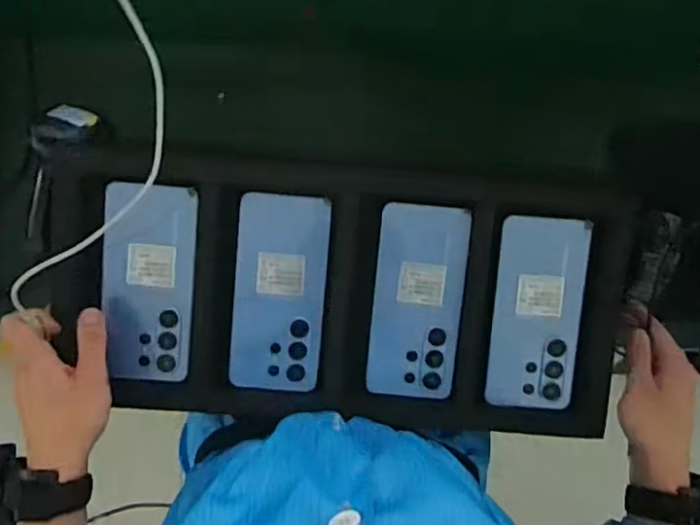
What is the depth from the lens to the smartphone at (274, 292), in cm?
52.5
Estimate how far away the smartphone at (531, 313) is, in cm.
53.0
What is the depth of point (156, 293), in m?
0.522
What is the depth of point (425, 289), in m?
0.529
